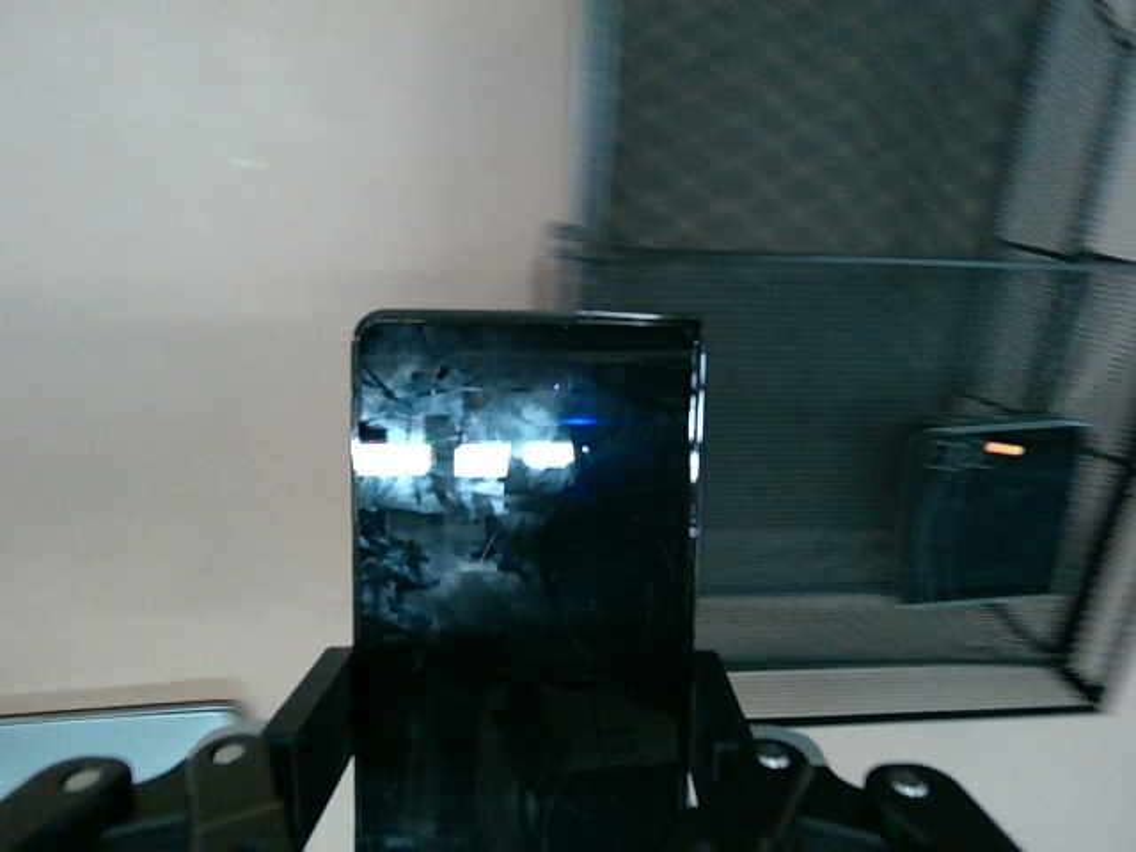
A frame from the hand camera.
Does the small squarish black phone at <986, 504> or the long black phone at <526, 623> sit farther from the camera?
The small squarish black phone, by depth.
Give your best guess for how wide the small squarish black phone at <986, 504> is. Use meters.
roughly 0.071 meters
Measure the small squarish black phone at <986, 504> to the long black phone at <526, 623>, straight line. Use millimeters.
That's roughly 225 millimeters.
